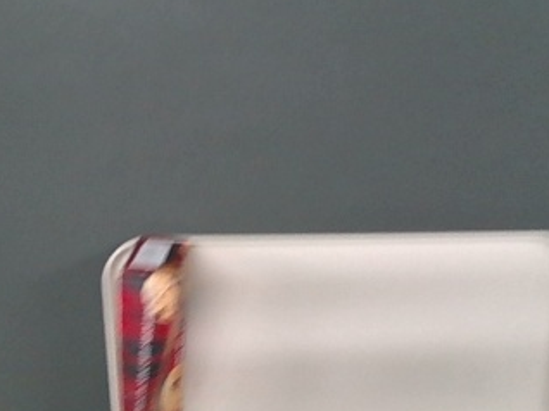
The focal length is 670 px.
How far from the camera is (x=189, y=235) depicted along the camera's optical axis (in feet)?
1.57

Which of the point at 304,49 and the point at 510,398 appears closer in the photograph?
the point at 304,49

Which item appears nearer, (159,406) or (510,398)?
(159,406)

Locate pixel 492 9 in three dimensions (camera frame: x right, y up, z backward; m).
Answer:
(0.145, 0.130, -0.458)

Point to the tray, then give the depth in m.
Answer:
[392, 379], 0.520 m

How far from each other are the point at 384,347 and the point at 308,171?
15.0 cm

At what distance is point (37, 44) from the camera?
0.45 meters

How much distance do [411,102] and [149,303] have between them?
0.733 feet

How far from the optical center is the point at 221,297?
0.48 m

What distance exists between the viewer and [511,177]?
1.595ft

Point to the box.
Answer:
[151, 379]

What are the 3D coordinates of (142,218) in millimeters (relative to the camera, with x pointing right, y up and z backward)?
(-94, -10, -472)

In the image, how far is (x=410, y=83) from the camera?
46.5cm

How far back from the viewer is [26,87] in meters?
0.45

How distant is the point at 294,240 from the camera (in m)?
0.48

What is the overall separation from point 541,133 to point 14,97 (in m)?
0.36

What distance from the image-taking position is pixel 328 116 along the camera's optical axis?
0.47 meters

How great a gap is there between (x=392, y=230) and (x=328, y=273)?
0.06 m
